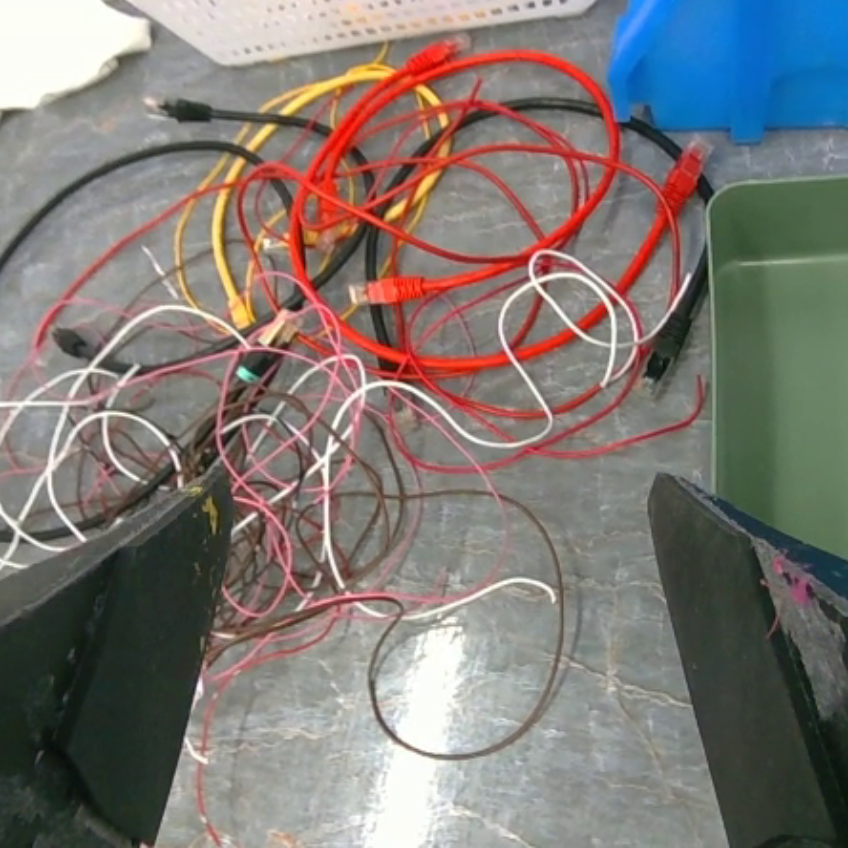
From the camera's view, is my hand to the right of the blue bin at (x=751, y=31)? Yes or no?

No

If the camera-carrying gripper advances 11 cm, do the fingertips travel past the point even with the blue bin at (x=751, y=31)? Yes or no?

No

